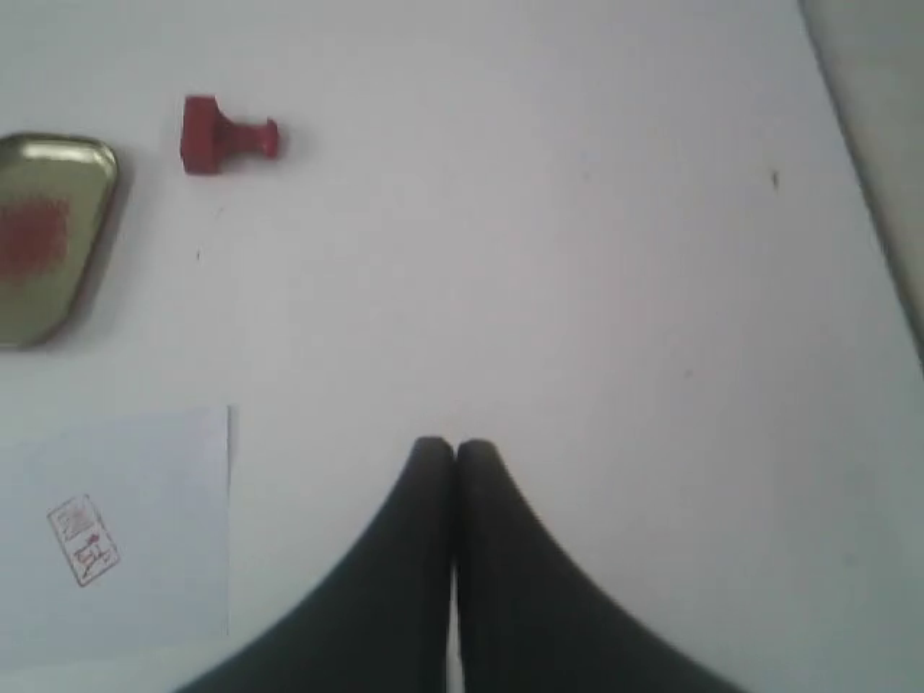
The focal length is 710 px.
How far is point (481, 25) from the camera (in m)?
0.510
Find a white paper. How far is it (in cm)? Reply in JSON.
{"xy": [116, 534], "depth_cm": 35.2}
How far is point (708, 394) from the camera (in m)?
0.385
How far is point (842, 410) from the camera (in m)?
0.380
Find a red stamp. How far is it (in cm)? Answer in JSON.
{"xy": [221, 134], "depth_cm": 44.8}
